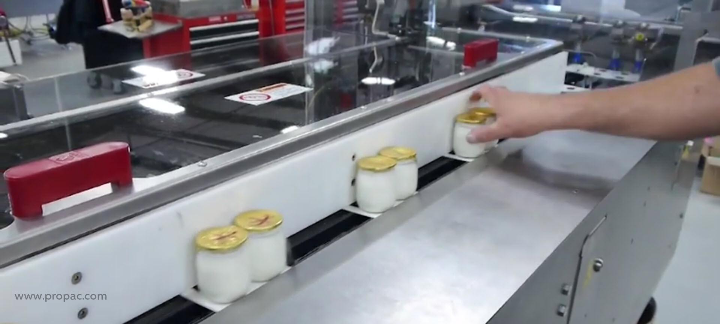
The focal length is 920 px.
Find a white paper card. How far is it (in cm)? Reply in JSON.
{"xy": [163, 79], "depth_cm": 160.3}
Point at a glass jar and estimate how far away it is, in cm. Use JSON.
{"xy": [222, 263], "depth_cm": 107.6}
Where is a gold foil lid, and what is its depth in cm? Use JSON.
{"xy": [221, 239], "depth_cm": 108.1}
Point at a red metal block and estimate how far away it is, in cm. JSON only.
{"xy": [66, 177], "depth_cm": 98.9}
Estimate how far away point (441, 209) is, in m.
1.37
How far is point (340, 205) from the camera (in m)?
1.34
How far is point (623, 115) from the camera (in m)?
1.44
